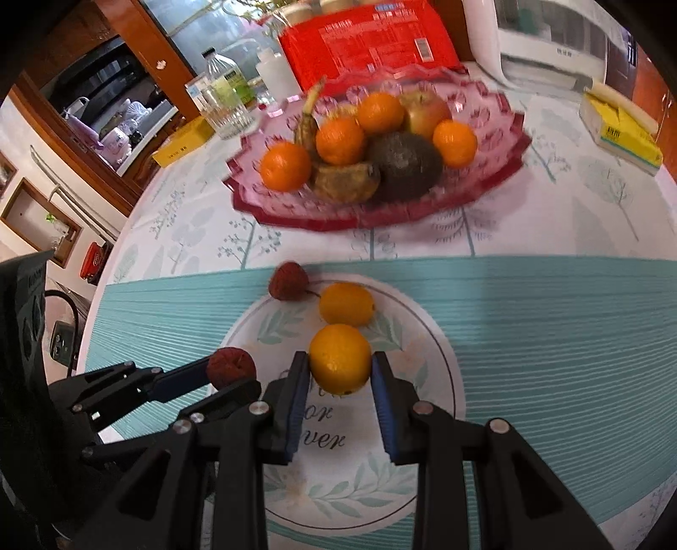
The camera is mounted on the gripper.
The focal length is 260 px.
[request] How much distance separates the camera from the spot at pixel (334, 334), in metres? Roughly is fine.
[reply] 0.12m.
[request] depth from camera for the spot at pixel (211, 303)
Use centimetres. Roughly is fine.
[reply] 24cm.
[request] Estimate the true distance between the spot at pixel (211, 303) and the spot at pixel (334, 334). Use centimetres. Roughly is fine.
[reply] 17cm.
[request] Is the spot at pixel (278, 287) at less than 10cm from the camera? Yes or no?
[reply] No.
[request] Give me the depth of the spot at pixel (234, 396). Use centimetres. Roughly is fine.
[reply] 12cm.
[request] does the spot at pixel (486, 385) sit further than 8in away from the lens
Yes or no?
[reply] No.
